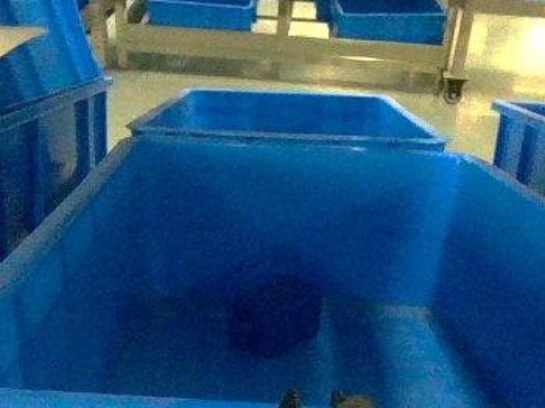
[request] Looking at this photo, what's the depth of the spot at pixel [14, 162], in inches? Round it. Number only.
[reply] 25
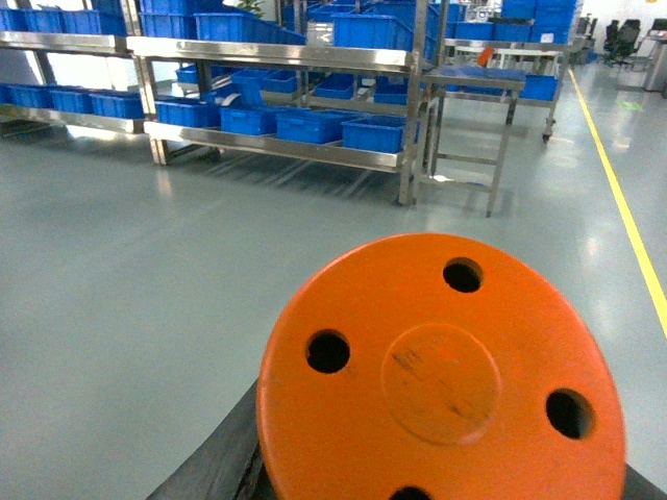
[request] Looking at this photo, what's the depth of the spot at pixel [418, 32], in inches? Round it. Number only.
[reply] 83
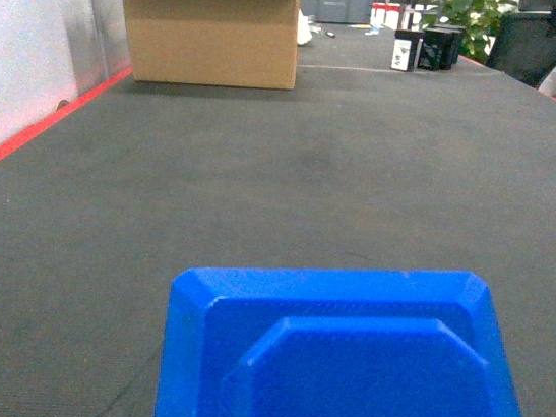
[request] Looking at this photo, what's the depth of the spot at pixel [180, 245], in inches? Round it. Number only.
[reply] 19
